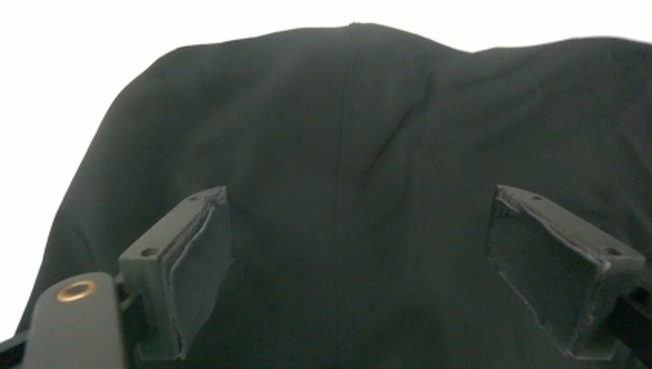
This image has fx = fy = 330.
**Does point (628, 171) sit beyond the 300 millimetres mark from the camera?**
no

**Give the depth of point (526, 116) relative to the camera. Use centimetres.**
Its depth is about 21.8 centimetres.

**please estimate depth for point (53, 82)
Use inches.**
Around 6.7 inches.

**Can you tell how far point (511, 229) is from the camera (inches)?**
Close to 3.5 inches.

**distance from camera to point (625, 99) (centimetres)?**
Its depth is about 23.5 centimetres.

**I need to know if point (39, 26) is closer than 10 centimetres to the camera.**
no

